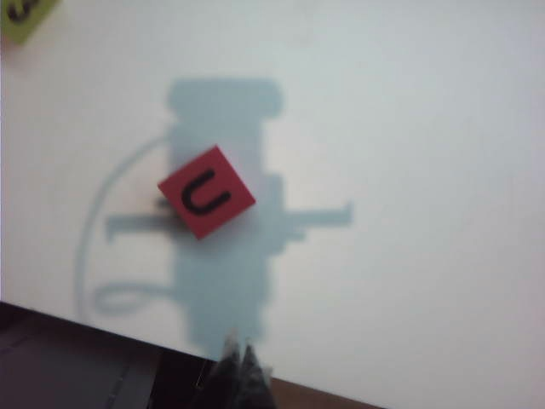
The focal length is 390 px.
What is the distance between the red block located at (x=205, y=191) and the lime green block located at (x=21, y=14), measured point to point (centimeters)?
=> ~18.9cm
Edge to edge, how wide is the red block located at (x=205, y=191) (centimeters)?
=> ~4.9cm
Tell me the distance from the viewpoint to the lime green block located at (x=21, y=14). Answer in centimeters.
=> ~28.4cm
